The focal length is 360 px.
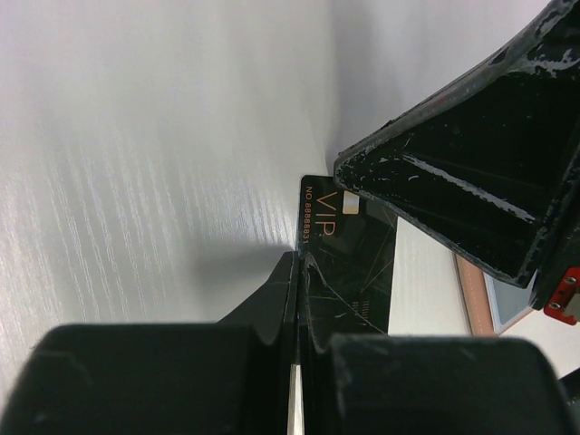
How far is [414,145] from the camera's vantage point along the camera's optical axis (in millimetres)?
120

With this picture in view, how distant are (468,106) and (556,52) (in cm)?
2.6

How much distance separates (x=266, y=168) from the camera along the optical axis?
0.143 metres

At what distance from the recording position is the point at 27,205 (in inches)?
4.38

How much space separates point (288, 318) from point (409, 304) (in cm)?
12.0

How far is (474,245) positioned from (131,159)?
0.394ft

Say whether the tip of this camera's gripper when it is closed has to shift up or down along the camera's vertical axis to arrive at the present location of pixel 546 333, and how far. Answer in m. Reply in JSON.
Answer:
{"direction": "down", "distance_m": 0.060}

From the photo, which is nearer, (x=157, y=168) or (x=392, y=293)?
(x=157, y=168)

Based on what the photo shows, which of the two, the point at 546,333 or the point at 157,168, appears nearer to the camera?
the point at 157,168

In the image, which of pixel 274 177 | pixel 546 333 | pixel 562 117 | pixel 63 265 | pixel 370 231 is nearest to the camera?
pixel 562 117

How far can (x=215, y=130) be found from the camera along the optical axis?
133 mm

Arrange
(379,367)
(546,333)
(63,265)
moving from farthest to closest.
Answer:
1. (546,333)
2. (63,265)
3. (379,367)

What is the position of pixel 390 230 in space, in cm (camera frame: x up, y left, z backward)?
(-0.6, -4.7, -17.3)

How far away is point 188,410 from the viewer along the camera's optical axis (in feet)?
0.097

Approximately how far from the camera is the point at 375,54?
158 millimetres

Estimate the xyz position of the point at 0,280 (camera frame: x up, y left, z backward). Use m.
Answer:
(-0.020, 0.093, -0.111)

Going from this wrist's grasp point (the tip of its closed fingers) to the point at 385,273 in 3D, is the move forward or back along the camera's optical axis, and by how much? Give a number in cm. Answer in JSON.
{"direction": "forward", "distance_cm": 2.6}

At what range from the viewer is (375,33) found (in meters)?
0.157

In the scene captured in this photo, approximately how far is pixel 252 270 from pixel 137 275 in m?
0.043

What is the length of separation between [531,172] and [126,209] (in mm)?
129

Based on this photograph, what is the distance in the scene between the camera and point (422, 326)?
0.620 ft

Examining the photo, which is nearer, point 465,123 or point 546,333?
point 465,123

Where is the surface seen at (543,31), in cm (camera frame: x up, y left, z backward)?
(4.1, -5.5, -7.7)

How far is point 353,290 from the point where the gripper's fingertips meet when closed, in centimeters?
3.9

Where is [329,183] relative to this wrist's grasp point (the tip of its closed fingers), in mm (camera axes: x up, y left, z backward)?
(34, -14, -6)

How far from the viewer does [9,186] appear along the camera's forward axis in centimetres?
10.9

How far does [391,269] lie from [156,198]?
0.114 meters
